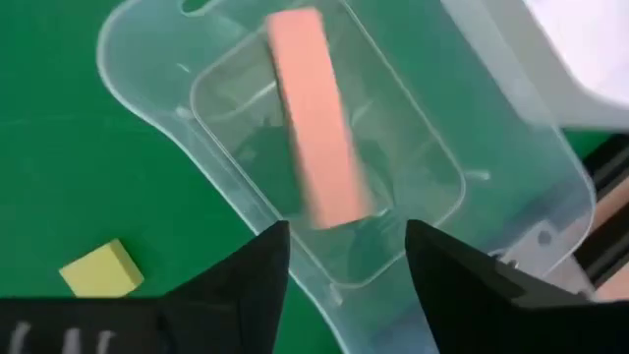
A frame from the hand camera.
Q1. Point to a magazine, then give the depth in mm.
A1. can't see any magazine

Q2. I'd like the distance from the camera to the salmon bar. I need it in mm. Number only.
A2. 172

